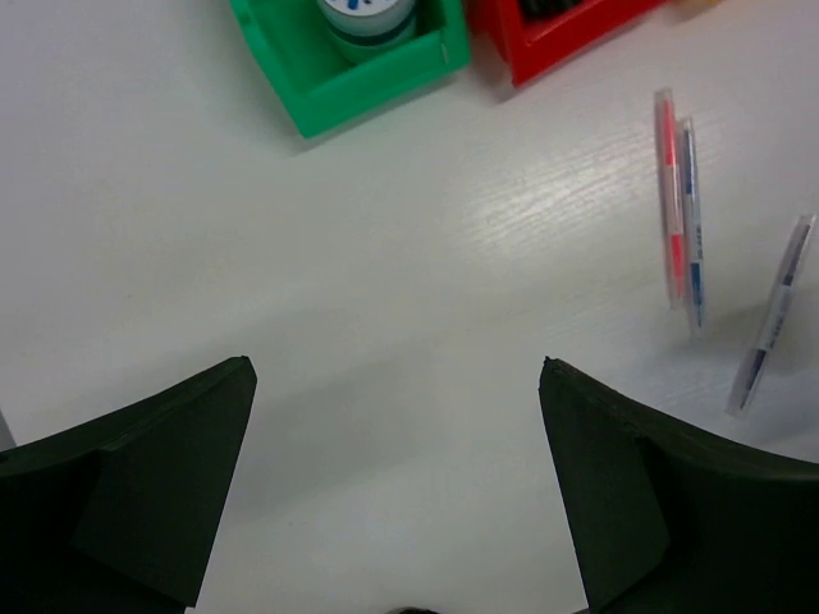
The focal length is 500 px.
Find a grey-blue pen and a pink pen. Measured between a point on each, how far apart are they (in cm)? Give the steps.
Grey-blue pen: pixel (695, 303), depth: about 35.8 cm
Pink pen: pixel (663, 101), depth: about 34.8 cm
Gap across the image: about 14.4 cm
Depth gap = 35.8 - 34.8 = 1.0 cm
Distance = sqrt(gap across the image^2 + depth gap^2) = sqrt(14.4^2 + 1.0^2) = 14.4 cm
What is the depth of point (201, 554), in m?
0.116
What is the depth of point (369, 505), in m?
0.373
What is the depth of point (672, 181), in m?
0.352
